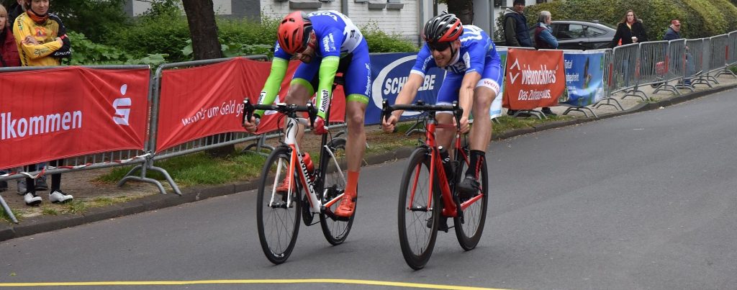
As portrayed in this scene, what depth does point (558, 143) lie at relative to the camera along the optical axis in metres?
14.9

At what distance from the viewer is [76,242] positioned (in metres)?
8.45

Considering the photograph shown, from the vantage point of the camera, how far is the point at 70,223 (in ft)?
30.3

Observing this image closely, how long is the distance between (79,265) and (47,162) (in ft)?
7.68

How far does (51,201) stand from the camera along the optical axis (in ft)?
32.0

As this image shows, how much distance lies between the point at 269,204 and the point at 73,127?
353 cm

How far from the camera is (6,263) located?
7625mm

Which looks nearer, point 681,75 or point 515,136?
point 515,136

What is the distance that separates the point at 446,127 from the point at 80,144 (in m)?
4.21

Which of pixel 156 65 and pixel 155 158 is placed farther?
pixel 156 65

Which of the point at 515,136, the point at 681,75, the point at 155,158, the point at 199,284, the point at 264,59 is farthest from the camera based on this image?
the point at 681,75

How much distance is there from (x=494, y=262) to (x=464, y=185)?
55 cm

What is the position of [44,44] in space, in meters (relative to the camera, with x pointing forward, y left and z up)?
(10.34, 3.15, 0.97)

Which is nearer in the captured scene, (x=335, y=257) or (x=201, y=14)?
(x=335, y=257)

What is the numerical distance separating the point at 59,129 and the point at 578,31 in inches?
913

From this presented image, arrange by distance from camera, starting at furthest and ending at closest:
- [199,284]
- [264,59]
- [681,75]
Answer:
[681,75], [264,59], [199,284]

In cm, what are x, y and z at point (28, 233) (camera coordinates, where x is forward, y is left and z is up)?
(883, 282, -74)

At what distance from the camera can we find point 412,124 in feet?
52.5

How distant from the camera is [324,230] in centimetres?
767

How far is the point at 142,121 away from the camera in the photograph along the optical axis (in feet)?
34.7

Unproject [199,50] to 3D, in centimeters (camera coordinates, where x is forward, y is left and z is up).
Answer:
(1273, 202, 114)

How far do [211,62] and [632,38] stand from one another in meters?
15.5

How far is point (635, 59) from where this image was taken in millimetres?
21203
